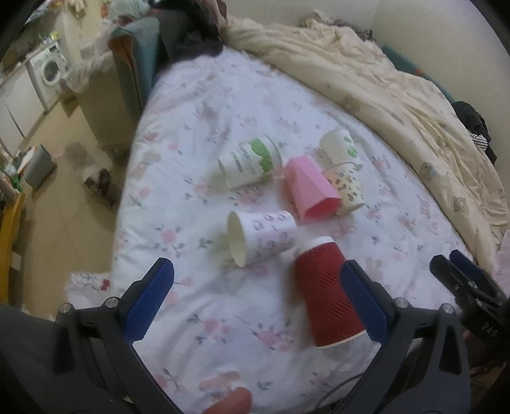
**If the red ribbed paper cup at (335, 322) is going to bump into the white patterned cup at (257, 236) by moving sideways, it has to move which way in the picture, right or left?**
left

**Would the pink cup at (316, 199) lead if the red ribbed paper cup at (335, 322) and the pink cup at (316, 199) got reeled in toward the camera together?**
no

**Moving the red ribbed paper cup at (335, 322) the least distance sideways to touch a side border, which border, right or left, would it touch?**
right

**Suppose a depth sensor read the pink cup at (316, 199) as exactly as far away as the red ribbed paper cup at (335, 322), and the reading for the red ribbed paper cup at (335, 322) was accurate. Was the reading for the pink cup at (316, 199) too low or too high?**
too low

